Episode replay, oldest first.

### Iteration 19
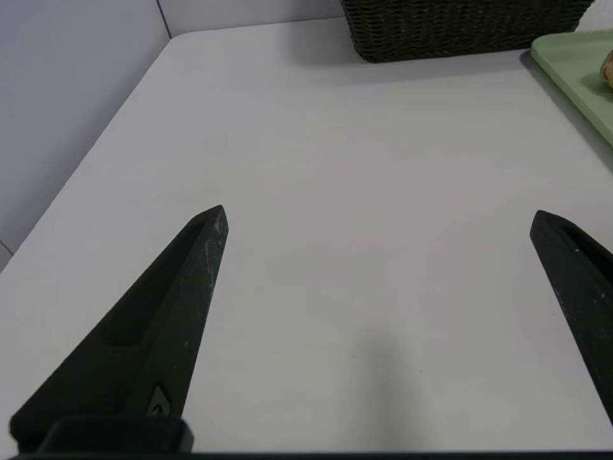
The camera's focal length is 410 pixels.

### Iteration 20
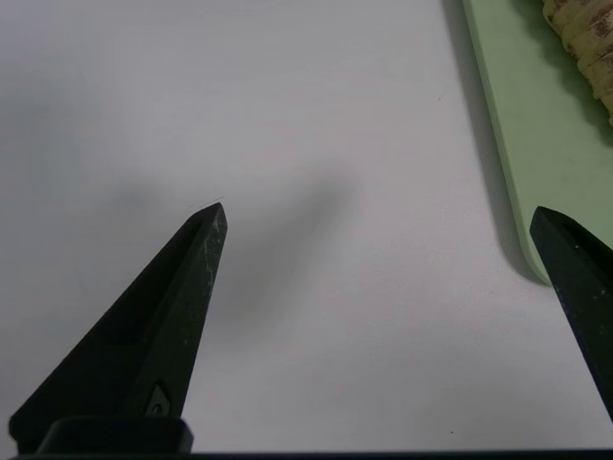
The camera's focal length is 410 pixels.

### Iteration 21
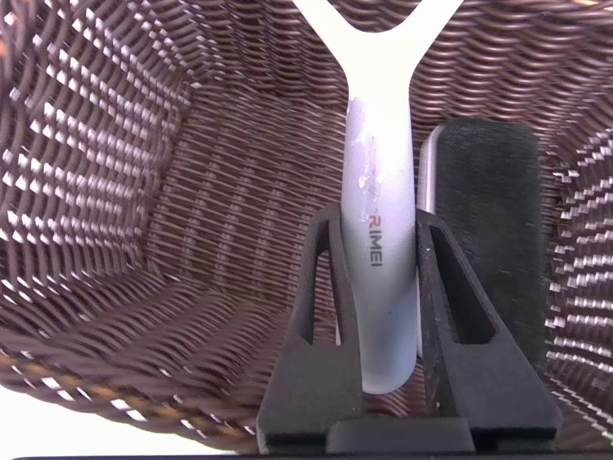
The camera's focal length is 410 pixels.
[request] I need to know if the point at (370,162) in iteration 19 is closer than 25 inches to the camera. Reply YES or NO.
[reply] YES
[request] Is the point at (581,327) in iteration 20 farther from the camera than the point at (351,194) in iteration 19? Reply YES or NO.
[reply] NO
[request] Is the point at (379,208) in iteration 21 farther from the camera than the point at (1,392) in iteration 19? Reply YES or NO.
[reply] NO
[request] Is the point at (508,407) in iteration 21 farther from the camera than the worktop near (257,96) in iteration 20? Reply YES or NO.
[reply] NO
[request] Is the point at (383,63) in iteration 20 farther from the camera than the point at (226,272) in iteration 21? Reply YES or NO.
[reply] NO
